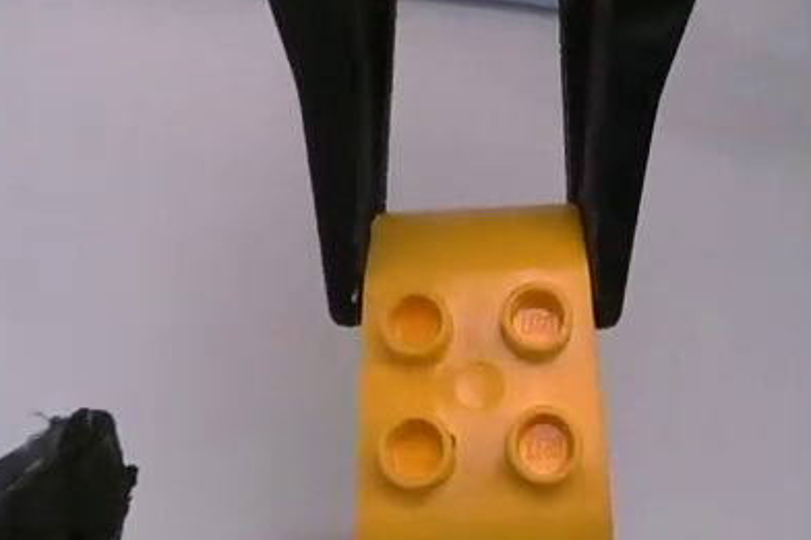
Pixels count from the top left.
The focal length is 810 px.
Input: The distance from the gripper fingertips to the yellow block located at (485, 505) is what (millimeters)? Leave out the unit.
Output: 8
